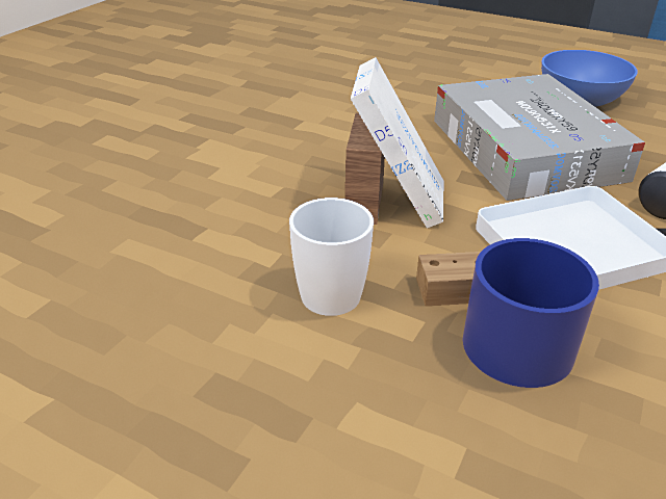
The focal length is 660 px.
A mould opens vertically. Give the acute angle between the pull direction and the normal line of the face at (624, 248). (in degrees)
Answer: 0°
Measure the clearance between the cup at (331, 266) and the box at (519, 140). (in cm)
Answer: 22 cm
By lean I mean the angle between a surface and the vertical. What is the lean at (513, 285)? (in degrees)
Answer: 0°
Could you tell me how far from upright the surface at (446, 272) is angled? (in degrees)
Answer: 90°
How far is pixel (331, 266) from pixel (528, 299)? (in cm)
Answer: 17 cm
